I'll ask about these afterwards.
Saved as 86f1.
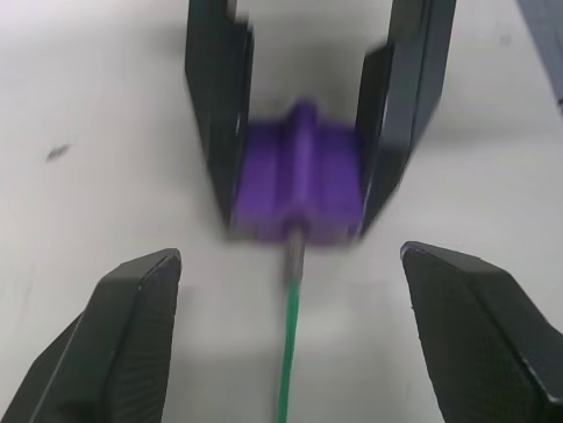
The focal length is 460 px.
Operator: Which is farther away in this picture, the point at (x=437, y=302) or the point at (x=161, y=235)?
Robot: My answer is the point at (x=161, y=235).
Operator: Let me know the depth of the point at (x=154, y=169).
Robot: Approximately 138 mm.
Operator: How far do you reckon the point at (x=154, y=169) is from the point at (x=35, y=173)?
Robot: ~37 mm
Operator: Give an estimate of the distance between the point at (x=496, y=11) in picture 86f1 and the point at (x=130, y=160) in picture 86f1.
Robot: ~140 mm
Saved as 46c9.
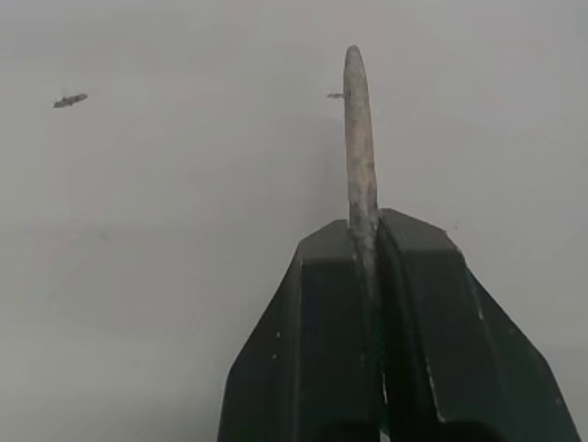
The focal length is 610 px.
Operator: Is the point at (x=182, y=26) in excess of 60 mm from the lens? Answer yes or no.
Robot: yes
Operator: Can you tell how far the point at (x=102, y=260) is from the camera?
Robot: 118 mm or so.
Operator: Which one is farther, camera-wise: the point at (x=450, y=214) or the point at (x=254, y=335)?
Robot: The point at (x=450, y=214) is the more distant one.
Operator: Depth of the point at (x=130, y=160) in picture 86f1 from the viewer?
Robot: 139 mm.
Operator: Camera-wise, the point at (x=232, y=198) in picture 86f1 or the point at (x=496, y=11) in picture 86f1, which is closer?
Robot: Pretty sure it's the point at (x=232, y=198) in picture 86f1.
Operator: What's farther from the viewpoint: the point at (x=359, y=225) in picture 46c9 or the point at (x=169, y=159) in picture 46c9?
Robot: It would be the point at (x=169, y=159) in picture 46c9.
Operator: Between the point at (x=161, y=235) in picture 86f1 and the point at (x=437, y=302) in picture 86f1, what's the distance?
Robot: 78 mm
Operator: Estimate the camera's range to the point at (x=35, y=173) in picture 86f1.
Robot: It's roughly 137 mm from the lens.
